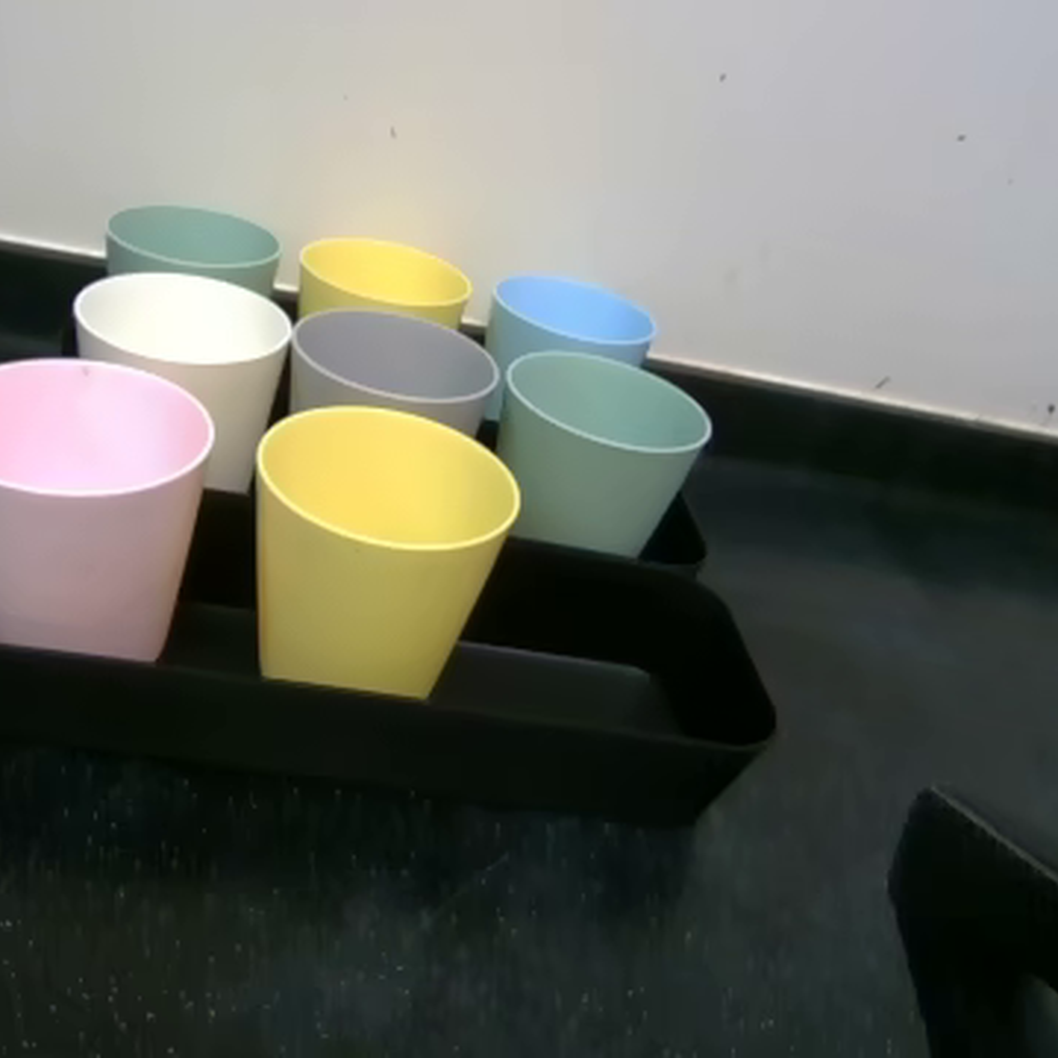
To grasp the yellow plastic cup at pixel (386, 489), the gripper must open about 7 centimeters.
The range from the camera to the pale pink plastic cup at pixel (72, 439) is 30 centimeters.
The range from the camera to the black tray at pixel (627, 739) is 27 centimeters.
